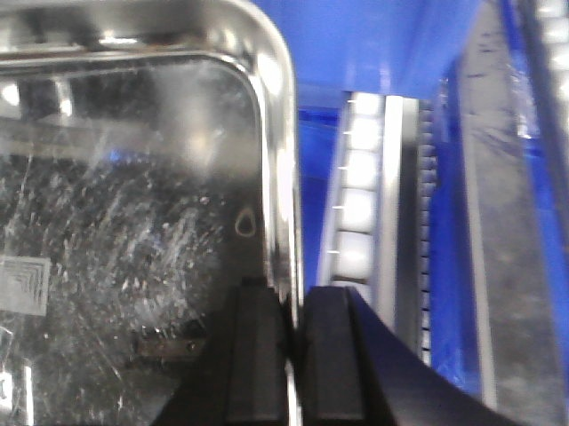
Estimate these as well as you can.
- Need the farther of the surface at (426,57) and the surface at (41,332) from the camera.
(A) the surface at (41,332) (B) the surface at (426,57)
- (B)
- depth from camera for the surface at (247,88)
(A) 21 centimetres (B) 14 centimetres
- (B)
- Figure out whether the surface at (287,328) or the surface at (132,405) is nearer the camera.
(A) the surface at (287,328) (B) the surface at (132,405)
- (A)
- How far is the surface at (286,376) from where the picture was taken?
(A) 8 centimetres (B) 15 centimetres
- (A)
